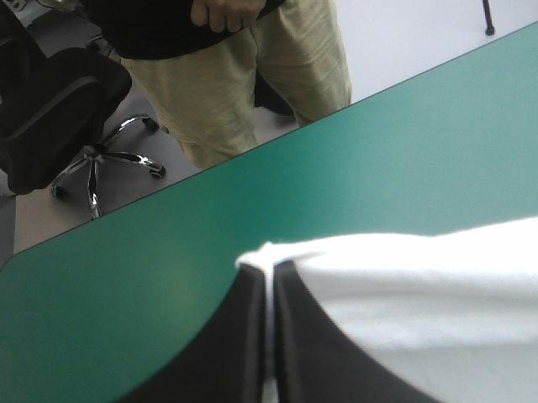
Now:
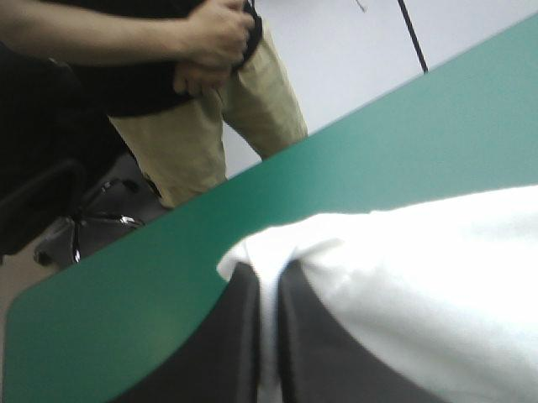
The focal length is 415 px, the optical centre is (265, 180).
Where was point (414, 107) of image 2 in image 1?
[502, 77]
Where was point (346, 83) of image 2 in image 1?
[395, 31]
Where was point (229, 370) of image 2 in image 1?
on the gripper
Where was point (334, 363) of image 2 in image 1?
on the gripper
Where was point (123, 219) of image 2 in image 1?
[143, 161]
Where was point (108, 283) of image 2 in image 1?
[106, 257]
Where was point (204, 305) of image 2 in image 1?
[214, 302]
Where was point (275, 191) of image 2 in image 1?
[310, 170]
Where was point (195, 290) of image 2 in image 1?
[204, 282]
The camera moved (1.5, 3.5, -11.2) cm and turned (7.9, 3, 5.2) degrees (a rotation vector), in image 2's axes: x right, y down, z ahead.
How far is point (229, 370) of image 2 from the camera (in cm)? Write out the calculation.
Same point in image 1: it moves with the camera, so can't triangulate
Estimated depth ≈ 6.7 cm
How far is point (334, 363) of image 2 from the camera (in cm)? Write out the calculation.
Same point in image 1: it moves with the camera, so can't triangulate
Estimated depth ≈ 6.9 cm
